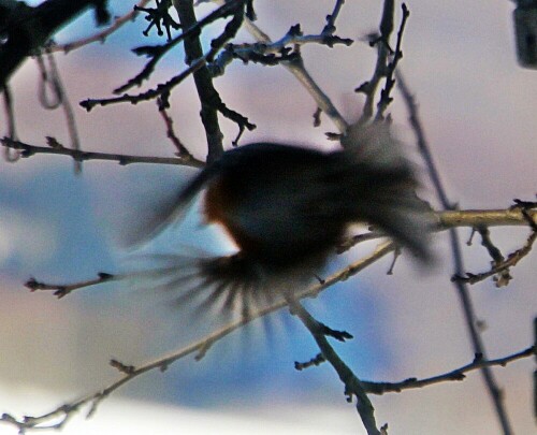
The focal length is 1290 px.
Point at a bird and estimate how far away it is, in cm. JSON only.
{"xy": [294, 215], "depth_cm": 65.4}
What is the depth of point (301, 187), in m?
0.644
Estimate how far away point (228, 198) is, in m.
0.651
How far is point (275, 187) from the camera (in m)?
0.644
